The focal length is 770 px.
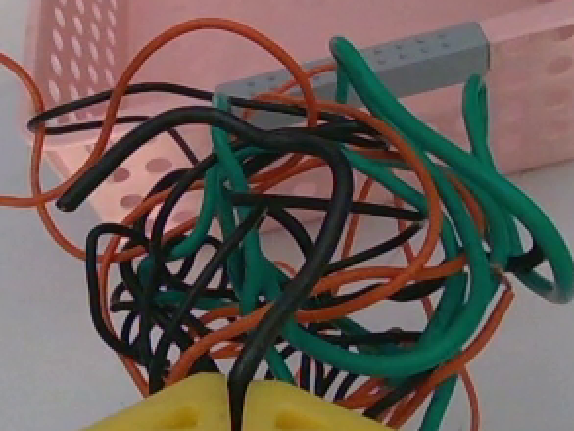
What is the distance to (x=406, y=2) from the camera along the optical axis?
35.6 centimetres

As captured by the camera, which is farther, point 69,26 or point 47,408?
point 69,26

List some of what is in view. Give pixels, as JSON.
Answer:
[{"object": "cables", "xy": [290, 296]}]

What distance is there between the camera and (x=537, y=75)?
0.243 metres

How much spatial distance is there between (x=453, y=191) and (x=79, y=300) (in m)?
0.204

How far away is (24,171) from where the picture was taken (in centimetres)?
34.4

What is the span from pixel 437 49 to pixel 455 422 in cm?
11.1

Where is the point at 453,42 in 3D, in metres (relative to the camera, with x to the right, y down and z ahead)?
(0.047, -0.050, 0.219)

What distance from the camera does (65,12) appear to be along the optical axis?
0.981 feet

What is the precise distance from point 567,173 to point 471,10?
9.8 centimetres

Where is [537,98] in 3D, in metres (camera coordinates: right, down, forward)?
(0.081, -0.038, 0.254)

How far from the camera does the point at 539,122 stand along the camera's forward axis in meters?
0.264

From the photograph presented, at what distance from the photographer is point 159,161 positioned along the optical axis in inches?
10.01

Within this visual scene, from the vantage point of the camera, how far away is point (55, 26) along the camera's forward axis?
282 mm

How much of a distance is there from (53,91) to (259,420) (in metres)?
0.213

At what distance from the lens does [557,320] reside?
0.832 feet
